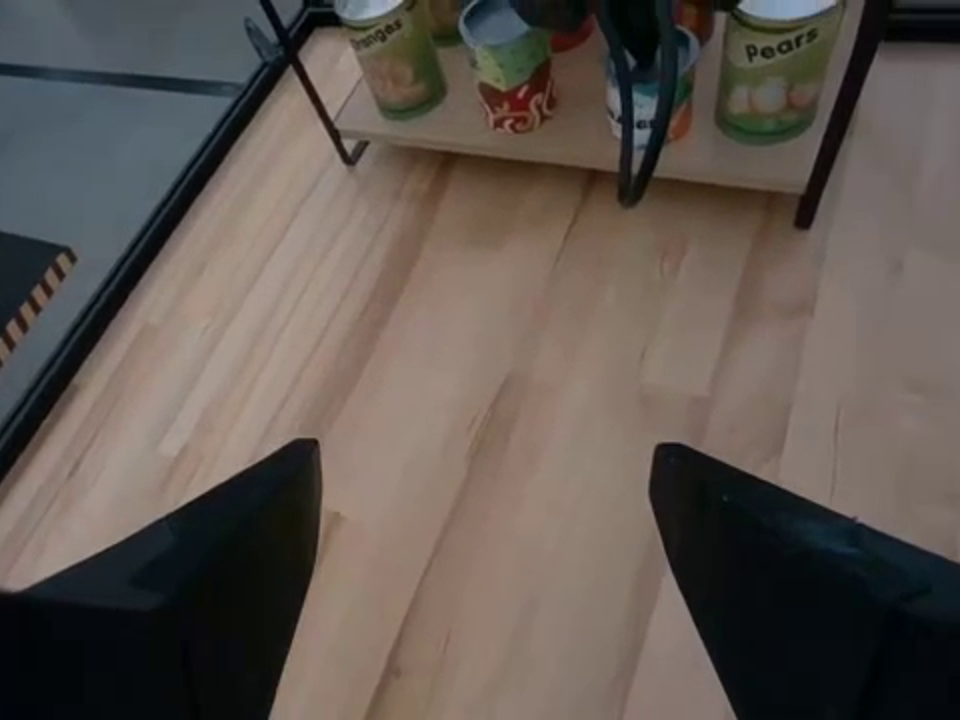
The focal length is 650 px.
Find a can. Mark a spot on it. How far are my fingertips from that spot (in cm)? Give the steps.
Where the fingertips would meet: at (500, 480), depth: about 11.0 cm
Can: at (389, 79), depth: about 53.7 cm
Ahead = object depth - fingertip depth = 53.7 - 11.0 = 42.7 cm
Right of the fingertips: about -5.3 cm
Down from the fingertips: about -25.8 cm
Straight-line distance = sqrt(ahead^2 + right^2 + down^2) = sqrt(42.7^2 + (-5.3)^2 + (-25.8)^2) = 50.2 cm
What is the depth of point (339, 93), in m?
0.700
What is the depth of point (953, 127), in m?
0.479
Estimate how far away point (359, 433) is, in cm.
48.6
